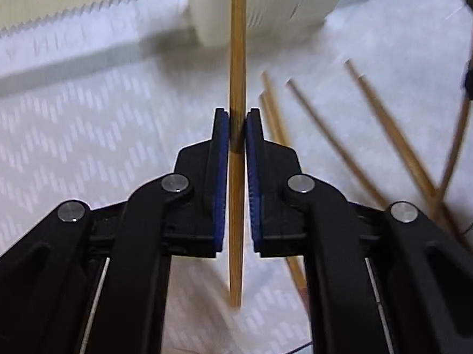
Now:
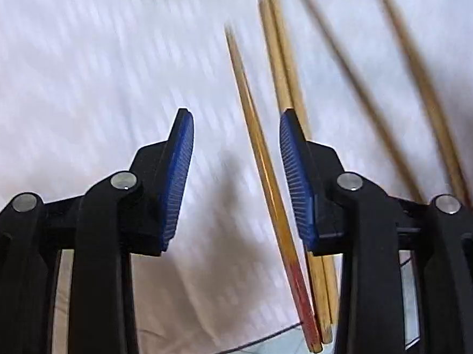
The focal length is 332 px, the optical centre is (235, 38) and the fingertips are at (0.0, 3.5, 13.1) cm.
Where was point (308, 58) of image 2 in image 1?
[302, 137]
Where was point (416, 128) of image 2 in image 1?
[397, 177]
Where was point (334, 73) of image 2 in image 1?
[323, 146]
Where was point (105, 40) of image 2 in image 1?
[149, 137]
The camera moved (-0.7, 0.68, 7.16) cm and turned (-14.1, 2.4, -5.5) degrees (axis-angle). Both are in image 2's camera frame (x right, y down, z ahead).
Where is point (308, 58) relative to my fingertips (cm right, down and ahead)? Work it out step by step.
In image 1: (302, 137)
Lens distortion: small
Corrected for the turn = (302, 137) rotated by (14.1, -2.4, 5.5) degrees = (280, 57)
Parallax in x = 280 - 308 = -28 px
Pixels from centre = 280 - 235 = 45 px
Depth = (focal length * move right - pixels from centre * move ahead) / parallax = (332 * (-0.7) - 45 * 7.16) / (-28) = (-232.4 - 322.2) / (-28) = -554.6 / (-28) = 19.8 cm
Right of the camera = (x - centre x) * depth / focal length = (308 - 235) * 19.8 / 332 = 4.4 cm
Down from the camera = (y - centre y) * depth / focal length = (58 - 38) * 19.8 / 332 = 1.2 cm
From the fingertips = (right, down, depth) - fingertips = (4.4, 1.2, 19.8) - (0.0, 3.5, 13.1) = (4.4, -2.3, 6.7) cm
If I closed now, would that point be between the fingertips? no
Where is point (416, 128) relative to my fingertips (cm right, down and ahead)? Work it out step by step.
In image 1: (397, 177)
Lens distortion: significant, but it mostly cancels in the depth
Corrected for the turn = (397, 177) rotated by (14.1, -2.4, 5.5) degrees = (360, 99)
Parallax in x = 360 - 416 = -56 px
Pixels from centre = 360 - 235 = 125 px
Depth = (focal length * move right - pixels from centre * move ahead) / parallax = (332 * (-0.7) - 125 * 7.16) / (-56) = (-232.4 - 895) / (-56) = -1127.4 / (-56) = 20.1 cm
Right of the camera ≈ 12.6 cm
Down from the camera ≈ 6.3 cm
From the fingertips = (right, down, depth) - fingertips = (12.6, 6.3, 20.1) - (0.0, 3.5, 13.1) = (12.6, 2.8, 7.0) cm
If I closed now, would that point be between the fingertips? no
